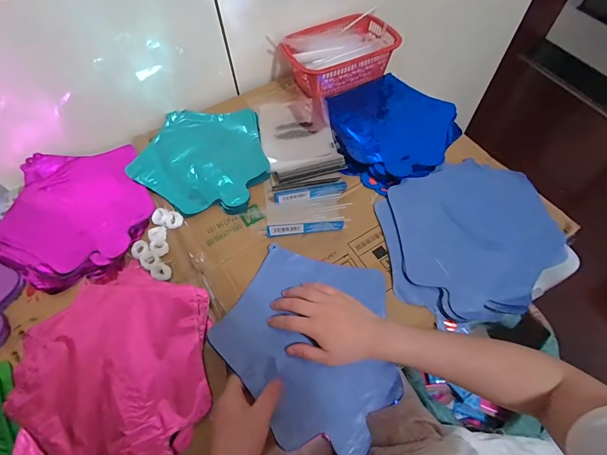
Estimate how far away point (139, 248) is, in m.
0.485
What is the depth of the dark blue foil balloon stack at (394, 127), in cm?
59.9
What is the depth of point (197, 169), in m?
0.564
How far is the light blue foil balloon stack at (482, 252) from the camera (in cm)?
49.1
